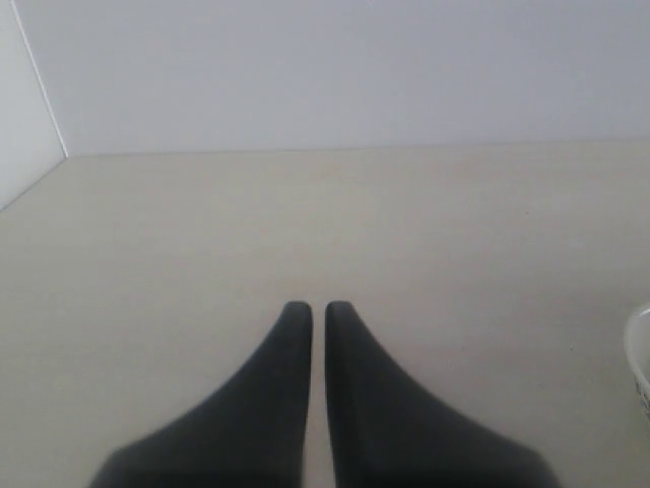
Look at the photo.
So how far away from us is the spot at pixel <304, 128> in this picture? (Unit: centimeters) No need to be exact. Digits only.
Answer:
69
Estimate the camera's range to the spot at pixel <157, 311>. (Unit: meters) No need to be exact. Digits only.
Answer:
0.43
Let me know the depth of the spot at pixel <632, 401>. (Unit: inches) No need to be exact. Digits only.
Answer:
12
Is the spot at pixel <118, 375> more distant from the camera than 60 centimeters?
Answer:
no
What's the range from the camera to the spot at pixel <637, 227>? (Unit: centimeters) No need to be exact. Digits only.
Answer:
47
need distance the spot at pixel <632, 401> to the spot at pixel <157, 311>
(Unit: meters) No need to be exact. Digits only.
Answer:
0.35
